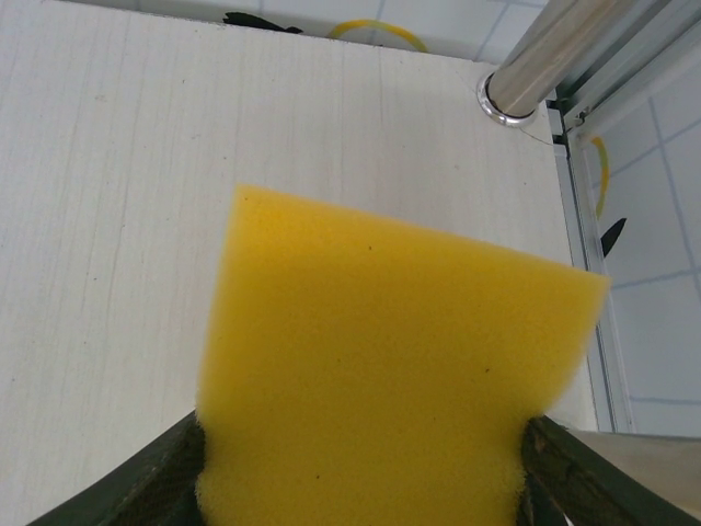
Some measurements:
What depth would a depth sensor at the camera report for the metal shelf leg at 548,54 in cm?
16.7 cm
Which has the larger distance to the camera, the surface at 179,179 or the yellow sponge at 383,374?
the surface at 179,179
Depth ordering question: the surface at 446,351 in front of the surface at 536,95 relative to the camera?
yes
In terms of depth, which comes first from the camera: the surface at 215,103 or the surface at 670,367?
the surface at 215,103
